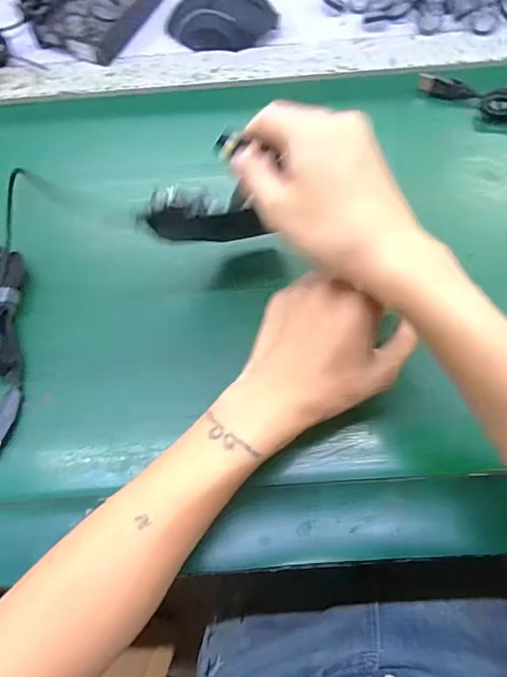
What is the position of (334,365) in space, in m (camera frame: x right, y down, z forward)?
(0.049, 0.017, 0.288)

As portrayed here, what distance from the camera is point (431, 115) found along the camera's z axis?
0.475m

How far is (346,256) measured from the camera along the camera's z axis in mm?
255

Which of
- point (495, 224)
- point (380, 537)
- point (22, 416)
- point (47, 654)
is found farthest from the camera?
point (495, 224)

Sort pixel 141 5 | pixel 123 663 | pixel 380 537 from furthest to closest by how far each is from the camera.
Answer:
1. pixel 123 663
2. pixel 141 5
3. pixel 380 537

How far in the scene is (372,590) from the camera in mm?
742

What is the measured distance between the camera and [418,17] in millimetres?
511

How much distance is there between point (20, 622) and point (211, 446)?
5.35 inches

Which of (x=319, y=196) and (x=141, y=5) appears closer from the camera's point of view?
(x=319, y=196)

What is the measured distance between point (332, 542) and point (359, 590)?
0.533 metres

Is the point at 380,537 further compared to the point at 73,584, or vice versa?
the point at 380,537

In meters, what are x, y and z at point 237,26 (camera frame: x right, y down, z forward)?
(-0.016, -0.316, 0.505)

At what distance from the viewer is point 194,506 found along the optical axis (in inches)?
10.67

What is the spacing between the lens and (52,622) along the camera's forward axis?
24.7cm

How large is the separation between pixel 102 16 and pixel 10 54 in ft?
0.345

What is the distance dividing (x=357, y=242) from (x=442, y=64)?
0.362 m

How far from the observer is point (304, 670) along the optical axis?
38.6 cm

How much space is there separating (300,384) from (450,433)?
5.57 inches

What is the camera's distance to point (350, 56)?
1.645 ft

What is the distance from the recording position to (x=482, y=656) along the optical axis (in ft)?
1.304

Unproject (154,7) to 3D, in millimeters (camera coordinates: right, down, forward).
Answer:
(-107, -357, 542)

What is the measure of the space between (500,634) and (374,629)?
12.0 centimetres

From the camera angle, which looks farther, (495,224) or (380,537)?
(495,224)
